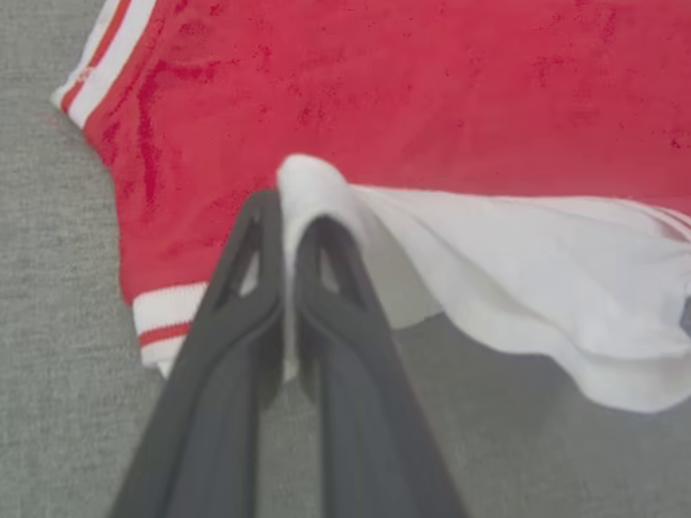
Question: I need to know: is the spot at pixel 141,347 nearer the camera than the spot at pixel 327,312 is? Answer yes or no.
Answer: no

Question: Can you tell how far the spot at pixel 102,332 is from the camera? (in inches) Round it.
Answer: around 7 inches

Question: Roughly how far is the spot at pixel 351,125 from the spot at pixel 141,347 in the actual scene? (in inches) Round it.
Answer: around 4 inches

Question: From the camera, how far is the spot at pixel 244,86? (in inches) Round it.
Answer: around 9 inches

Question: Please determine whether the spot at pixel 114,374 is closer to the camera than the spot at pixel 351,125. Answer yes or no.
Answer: yes

